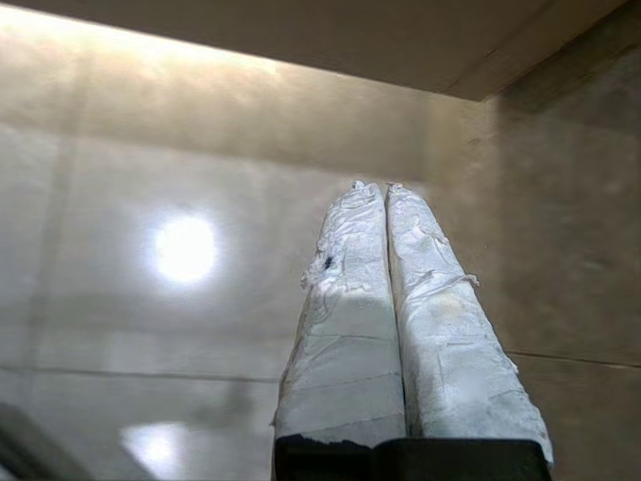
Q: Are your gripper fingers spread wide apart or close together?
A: They are close together, with only a narrow gap between them.
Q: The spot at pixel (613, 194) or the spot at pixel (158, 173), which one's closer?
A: The spot at pixel (613, 194)
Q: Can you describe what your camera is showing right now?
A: My two wrapped gripper fingers point out over a shiny tiled floor that reflects bright lights, with a plain flat-sided brownish object along the top of the view.
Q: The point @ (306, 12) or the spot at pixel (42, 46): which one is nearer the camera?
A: The point @ (306, 12)
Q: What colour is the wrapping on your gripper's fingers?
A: The wrapping is white, with some dirty marks.
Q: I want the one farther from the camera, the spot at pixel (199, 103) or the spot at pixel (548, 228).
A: The spot at pixel (199, 103)
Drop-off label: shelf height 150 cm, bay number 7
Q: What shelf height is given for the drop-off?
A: 150 cm
